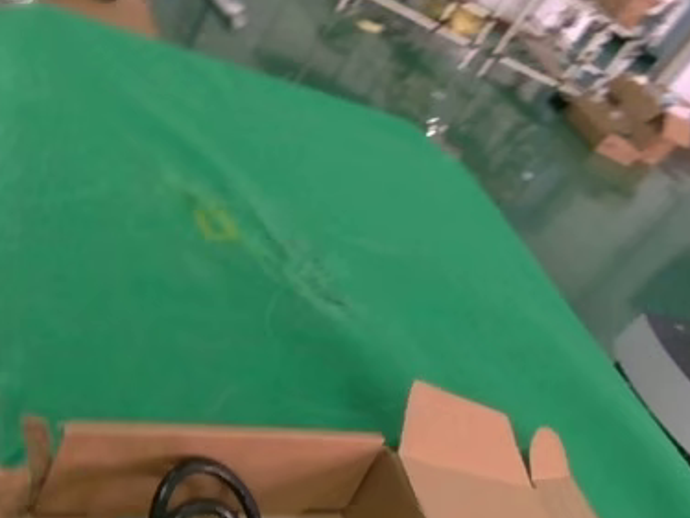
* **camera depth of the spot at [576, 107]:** 4.975 m
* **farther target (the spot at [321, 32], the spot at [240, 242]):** the spot at [321, 32]
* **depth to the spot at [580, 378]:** 0.674 m
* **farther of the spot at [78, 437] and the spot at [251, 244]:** the spot at [251, 244]
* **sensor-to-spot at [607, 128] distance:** 4.759 m
